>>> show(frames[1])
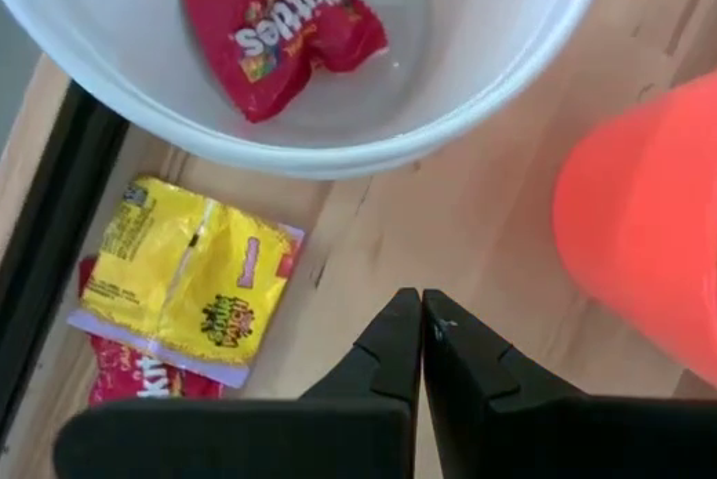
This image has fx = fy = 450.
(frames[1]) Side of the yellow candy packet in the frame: left.
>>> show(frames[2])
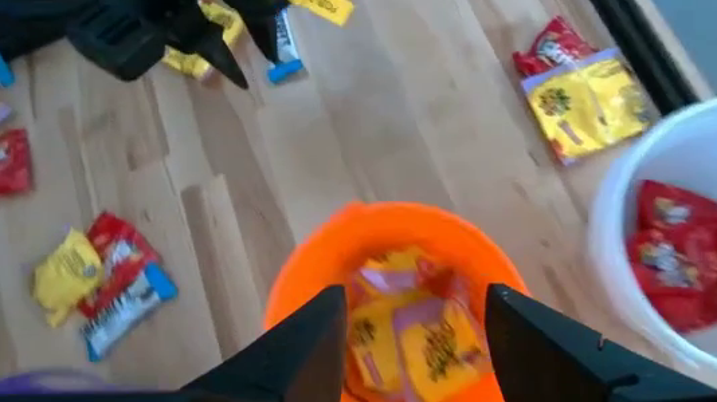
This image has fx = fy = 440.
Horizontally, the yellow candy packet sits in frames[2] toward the left.
